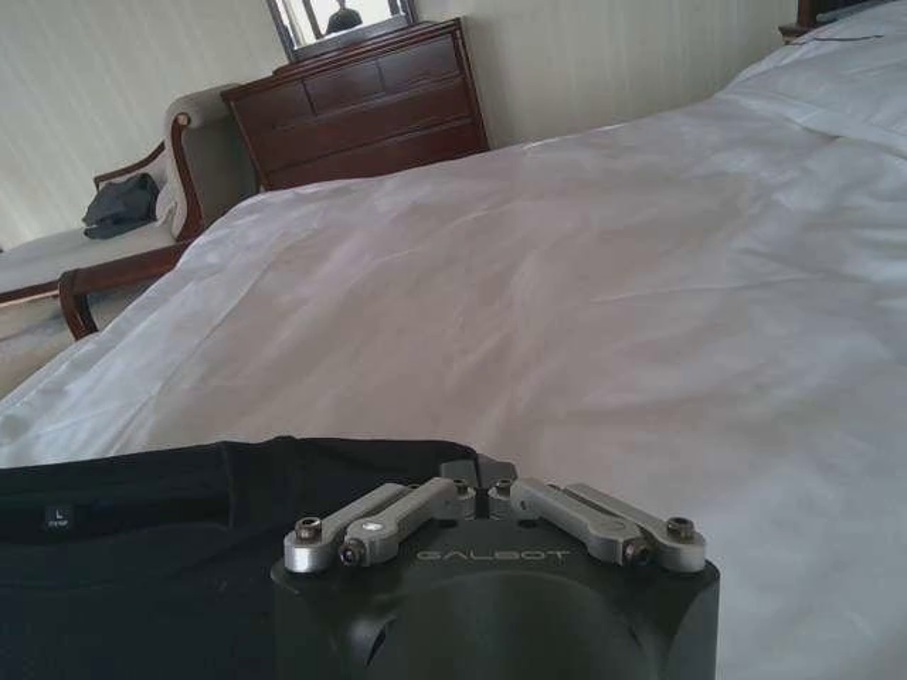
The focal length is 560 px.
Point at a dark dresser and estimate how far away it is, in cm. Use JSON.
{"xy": [386, 105], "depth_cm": 257.1}
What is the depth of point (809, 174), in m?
0.639
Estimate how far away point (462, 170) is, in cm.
110.1
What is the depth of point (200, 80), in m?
3.020
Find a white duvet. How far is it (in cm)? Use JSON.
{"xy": [649, 310], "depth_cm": 47.8}
